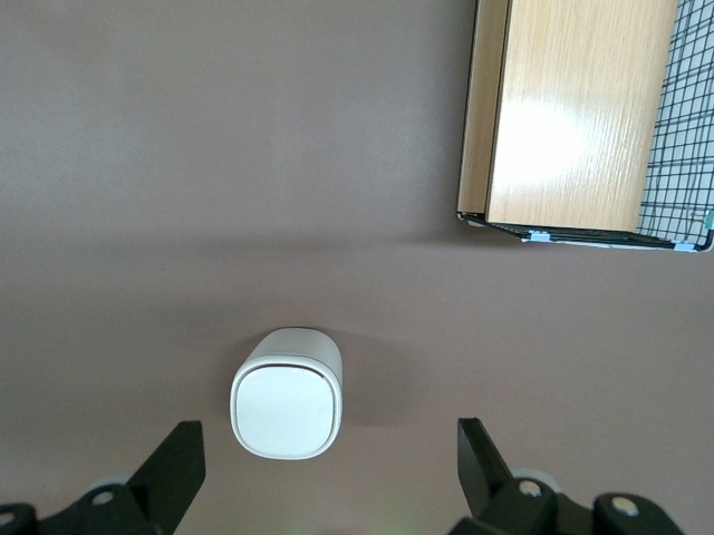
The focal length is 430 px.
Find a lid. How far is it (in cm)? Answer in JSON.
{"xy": [286, 404], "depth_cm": 50.9}
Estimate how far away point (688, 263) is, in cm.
59.9
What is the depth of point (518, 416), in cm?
64.6
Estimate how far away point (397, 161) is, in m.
0.575
